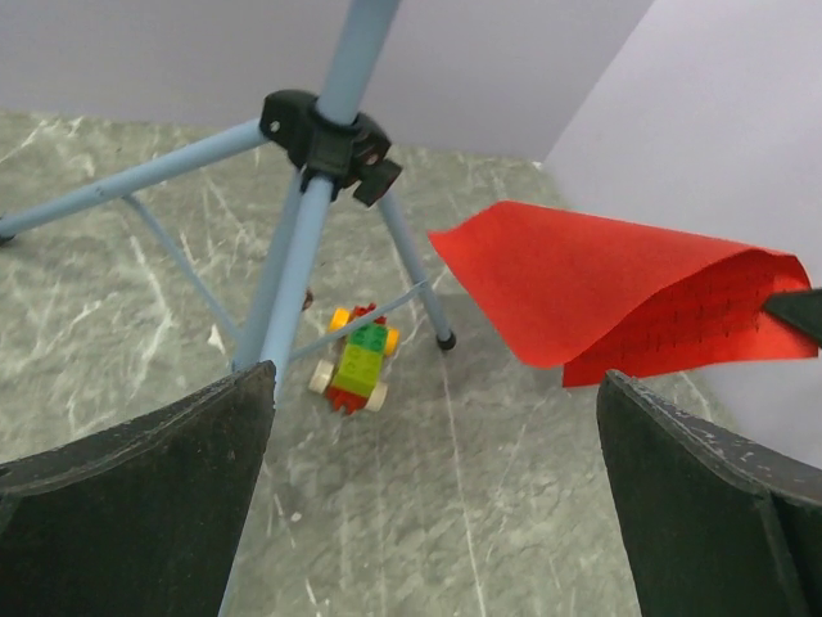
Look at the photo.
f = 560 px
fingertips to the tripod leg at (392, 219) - 218 mm
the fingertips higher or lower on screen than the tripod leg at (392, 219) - lower
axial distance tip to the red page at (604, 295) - 167 mm
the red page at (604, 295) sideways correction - right 104 mm
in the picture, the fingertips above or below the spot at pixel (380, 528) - above
